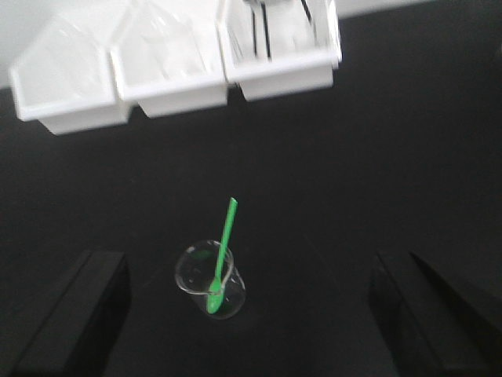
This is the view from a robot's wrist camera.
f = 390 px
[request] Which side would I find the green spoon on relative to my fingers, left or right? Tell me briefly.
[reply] Confirmed: left.
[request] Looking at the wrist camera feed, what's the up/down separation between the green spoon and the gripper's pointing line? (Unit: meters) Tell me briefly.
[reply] 0.137 meters down relative to the gripper axis.
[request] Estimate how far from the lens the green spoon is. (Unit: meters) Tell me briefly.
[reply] 0.319 meters.
